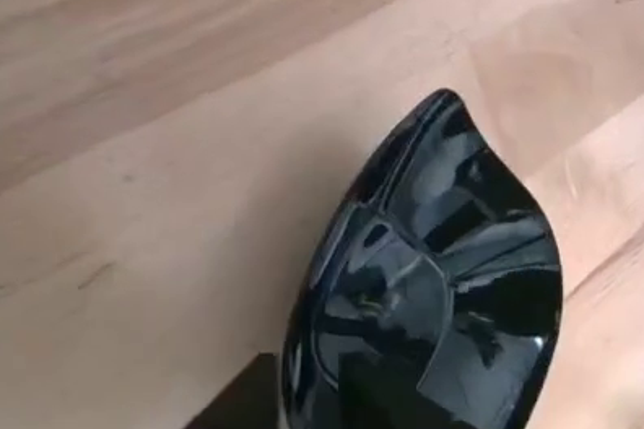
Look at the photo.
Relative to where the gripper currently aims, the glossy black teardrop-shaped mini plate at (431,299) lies 1.1 inches to the right and 0.5 inches up.
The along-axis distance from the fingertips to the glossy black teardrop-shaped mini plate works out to 0.5 inches.
